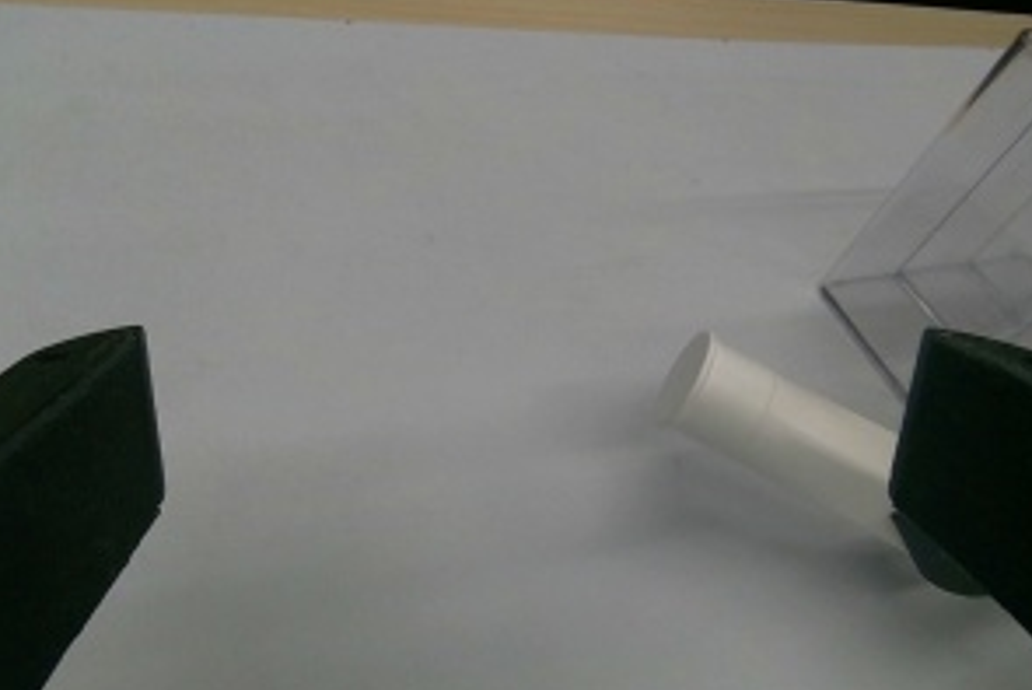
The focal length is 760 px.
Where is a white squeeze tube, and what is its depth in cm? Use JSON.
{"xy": [778, 425], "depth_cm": 19.2}
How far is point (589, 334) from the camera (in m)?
0.240
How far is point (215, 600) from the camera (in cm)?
16.5
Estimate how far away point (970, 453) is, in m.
0.084
